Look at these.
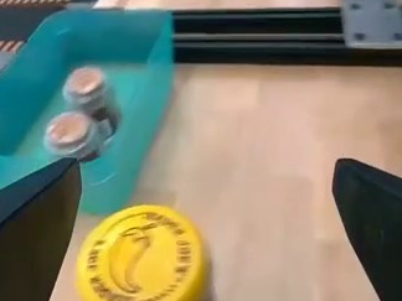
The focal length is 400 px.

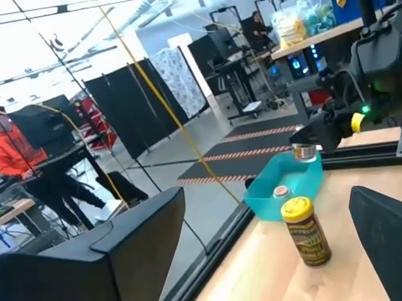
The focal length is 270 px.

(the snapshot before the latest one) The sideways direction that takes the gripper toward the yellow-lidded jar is left.
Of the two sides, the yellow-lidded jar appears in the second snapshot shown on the right.
